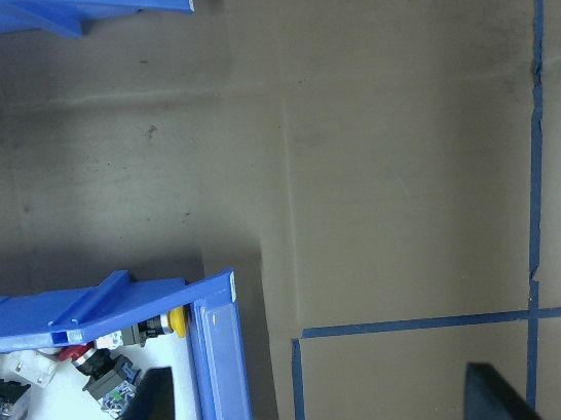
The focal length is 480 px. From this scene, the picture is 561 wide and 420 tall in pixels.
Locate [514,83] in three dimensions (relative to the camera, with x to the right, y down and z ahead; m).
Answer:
(0.214, -0.116, 0.431)

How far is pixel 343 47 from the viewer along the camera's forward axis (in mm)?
423

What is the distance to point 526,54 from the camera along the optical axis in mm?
426

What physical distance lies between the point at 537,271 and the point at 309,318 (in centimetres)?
22.8

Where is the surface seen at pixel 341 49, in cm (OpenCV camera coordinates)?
(5.5, -14.4, 42.4)

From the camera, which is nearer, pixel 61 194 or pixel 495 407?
pixel 495 407

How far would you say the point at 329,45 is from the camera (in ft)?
1.387

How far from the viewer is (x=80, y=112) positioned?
0.431 meters

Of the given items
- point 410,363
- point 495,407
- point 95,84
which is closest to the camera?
point 495,407

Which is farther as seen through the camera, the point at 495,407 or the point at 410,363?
the point at 410,363

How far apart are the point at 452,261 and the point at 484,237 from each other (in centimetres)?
3.8

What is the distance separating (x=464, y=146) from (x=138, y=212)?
0.312 metres

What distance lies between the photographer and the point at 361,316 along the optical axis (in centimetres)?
47.0

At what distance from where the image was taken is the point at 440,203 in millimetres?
450

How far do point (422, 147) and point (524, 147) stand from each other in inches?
3.77

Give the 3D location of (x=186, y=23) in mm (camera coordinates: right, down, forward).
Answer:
(-83, -165, 418)

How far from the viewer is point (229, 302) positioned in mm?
411

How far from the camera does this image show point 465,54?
0.426m

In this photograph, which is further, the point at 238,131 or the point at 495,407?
the point at 238,131

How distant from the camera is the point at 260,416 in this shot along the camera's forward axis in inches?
19.19

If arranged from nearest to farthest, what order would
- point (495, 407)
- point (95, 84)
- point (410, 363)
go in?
point (495, 407), point (95, 84), point (410, 363)

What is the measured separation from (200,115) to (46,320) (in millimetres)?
212

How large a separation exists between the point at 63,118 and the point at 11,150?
57 mm
